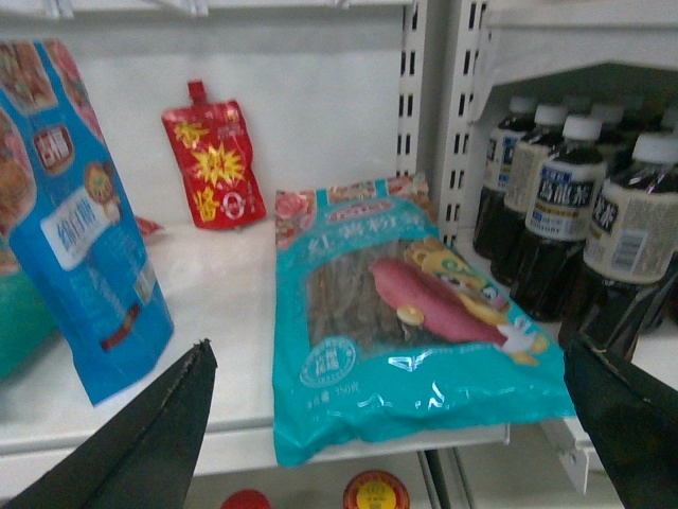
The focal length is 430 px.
the spot at pixel (587, 22) further than 0.2 meters from cam
Yes or no? -> Yes.
the spot at pixel (603, 198) further than 0.2 meters from cam
Yes or no? -> Yes.
the spot at pixel (525, 347) further than 0.18 meters from cam
Yes or no? -> Yes.
the spot at pixel (521, 315) further than 0.2 meters from cam
Yes or no? -> Yes.
